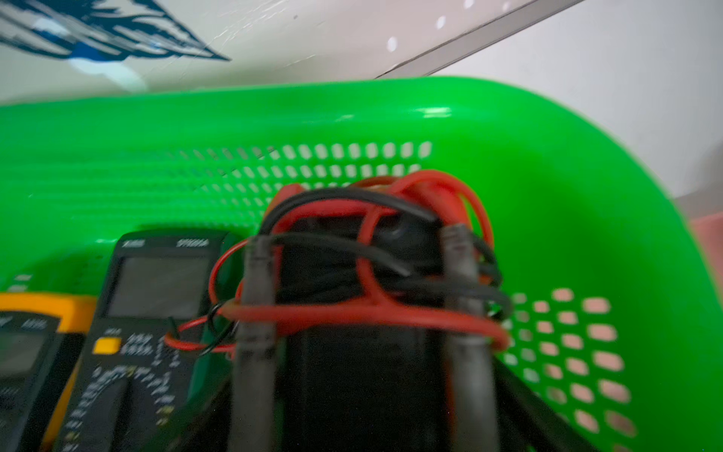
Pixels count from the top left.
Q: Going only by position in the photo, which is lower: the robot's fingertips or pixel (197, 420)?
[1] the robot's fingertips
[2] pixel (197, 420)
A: 2
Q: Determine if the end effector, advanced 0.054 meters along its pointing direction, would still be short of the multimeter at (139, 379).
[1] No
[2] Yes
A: 1
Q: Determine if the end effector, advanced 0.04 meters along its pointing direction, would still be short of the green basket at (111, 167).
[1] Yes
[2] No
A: 1
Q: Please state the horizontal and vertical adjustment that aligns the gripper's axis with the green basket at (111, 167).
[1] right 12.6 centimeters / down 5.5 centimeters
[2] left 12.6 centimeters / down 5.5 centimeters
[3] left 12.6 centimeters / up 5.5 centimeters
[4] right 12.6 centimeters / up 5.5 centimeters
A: 3
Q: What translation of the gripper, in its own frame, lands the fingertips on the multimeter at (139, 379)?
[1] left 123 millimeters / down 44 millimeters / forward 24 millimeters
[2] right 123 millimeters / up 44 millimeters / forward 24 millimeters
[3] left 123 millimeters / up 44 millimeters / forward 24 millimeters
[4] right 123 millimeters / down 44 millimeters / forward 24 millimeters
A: 1
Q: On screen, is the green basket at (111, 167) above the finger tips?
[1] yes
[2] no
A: 1
